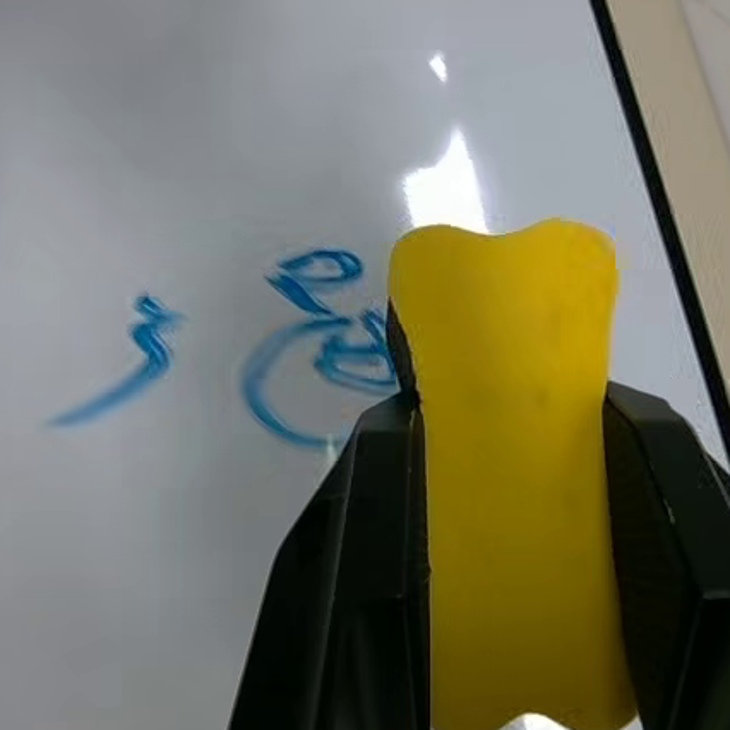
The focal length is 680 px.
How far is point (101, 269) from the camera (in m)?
0.170
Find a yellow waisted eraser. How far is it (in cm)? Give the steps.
Location: (506, 316)
Endpoints: (500, 236), (521, 713)
Size in pixels = √((521 - 500)² + (713 - 236)²) = 477 px
Physical size ≈ 5.9 cm
Distance from the camera = focal length × physical size / size in pixels = 680 × 5.9 / 477 = 8.4 cm
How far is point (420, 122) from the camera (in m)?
0.179
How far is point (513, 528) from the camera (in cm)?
8.3
